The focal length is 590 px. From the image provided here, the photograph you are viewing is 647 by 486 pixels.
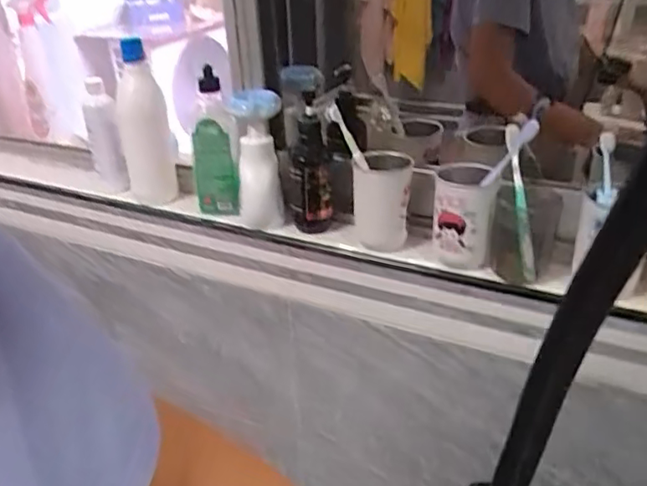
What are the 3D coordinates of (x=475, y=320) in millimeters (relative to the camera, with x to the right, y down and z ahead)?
(198, 101, 761)

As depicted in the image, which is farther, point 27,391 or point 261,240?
point 261,240

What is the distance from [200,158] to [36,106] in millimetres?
559

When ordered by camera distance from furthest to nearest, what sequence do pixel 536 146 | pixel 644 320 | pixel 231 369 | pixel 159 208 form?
pixel 231 369 → pixel 159 208 → pixel 536 146 → pixel 644 320

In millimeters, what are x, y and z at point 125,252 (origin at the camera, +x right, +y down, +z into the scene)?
(-342, 17, 1013)

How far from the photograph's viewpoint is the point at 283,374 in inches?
39.32

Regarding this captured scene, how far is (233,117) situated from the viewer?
0.84 m

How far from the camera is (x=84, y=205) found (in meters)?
1.01

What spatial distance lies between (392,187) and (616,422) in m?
0.41

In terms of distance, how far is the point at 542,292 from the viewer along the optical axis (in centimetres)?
71.9

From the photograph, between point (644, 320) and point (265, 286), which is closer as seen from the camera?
point (644, 320)

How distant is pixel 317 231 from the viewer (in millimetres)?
861

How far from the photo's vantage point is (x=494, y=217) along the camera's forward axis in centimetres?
73.9

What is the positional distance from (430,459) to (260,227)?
0.45m

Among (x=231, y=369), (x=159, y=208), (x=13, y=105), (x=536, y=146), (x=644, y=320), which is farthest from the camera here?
(x=13, y=105)

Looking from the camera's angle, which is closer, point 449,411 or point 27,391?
point 27,391

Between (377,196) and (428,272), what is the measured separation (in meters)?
0.12

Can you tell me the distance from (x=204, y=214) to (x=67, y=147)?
444mm

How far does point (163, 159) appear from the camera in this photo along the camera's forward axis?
3.094 ft

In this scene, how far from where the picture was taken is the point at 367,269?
80.6cm

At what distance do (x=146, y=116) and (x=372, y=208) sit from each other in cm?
38.1

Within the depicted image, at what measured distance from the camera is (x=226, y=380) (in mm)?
1070

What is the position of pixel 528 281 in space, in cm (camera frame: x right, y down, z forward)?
(25.9, 4.9, 73.8)
